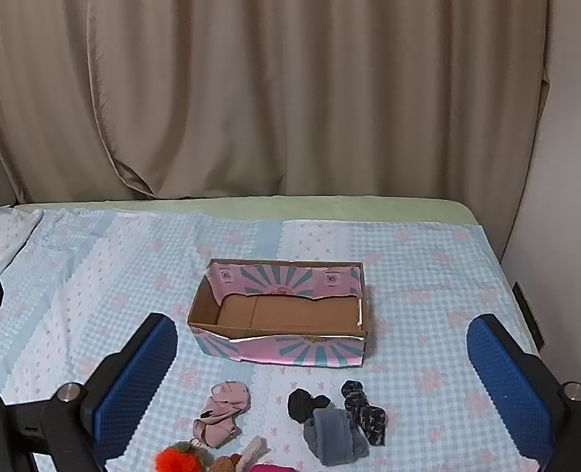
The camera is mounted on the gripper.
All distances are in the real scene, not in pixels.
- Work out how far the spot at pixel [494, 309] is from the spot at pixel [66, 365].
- roughly 0.935 m
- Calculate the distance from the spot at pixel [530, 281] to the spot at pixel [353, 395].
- roughly 0.689 m
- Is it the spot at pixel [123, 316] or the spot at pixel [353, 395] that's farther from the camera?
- The spot at pixel [123, 316], by depth.
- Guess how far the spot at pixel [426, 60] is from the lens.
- Close to 0.790 m.
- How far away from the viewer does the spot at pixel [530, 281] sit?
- About 0.829 m from the camera.
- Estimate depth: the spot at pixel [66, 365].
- The depth is 0.603 m.
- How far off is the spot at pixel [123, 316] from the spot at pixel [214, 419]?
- Roughly 0.354 m.
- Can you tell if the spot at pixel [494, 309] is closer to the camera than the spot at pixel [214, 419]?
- no
